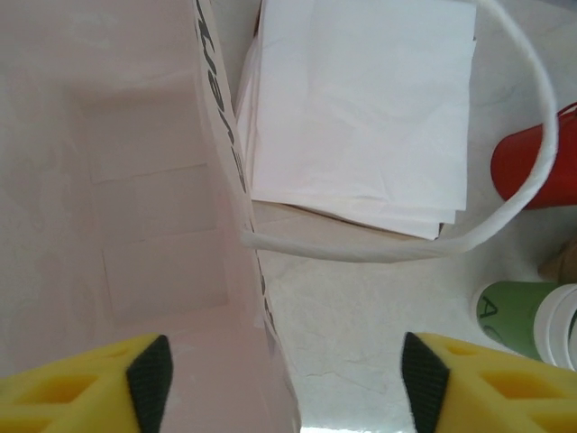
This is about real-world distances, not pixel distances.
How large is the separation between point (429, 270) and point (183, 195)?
0.891 feet

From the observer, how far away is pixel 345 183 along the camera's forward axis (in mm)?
307

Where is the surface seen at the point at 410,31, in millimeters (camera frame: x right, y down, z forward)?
(118, -174, 327)

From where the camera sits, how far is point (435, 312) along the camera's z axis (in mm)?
383

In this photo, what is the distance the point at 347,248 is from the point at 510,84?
0.282 m

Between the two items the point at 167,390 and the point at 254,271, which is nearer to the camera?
the point at 167,390

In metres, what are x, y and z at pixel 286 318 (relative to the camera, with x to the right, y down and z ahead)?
(0.003, 0.101, 0.355)

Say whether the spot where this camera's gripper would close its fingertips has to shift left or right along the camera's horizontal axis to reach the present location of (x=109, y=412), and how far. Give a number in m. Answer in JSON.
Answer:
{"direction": "left", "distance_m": 0.032}

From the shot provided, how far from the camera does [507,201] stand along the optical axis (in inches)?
15.22

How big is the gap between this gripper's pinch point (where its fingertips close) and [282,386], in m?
0.289

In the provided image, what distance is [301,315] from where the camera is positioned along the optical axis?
358 millimetres

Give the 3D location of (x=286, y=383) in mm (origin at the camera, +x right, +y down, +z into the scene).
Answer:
(3, 165, 351)

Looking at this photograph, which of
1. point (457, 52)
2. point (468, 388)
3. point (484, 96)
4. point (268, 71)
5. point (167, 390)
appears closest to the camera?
point (468, 388)

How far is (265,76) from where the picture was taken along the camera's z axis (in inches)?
11.90

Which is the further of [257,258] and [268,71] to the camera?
[257,258]

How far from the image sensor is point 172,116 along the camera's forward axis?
1.133ft

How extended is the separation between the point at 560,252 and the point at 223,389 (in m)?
0.402

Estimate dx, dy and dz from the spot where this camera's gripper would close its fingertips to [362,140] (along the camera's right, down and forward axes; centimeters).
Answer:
(6.9, -10.3, 22.0)

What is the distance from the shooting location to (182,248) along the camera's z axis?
341 mm

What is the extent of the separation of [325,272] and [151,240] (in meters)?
0.175

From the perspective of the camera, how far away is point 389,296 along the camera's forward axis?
0.375m

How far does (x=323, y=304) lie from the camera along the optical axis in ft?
1.188

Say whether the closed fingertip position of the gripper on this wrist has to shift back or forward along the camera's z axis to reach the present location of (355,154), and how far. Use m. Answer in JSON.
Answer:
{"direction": "forward", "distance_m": 0.217}

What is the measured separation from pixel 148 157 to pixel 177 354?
190 millimetres

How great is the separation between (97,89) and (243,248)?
203 millimetres

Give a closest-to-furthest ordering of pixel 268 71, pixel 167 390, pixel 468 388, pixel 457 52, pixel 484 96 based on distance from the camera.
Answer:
pixel 468 388, pixel 167 390, pixel 268 71, pixel 457 52, pixel 484 96
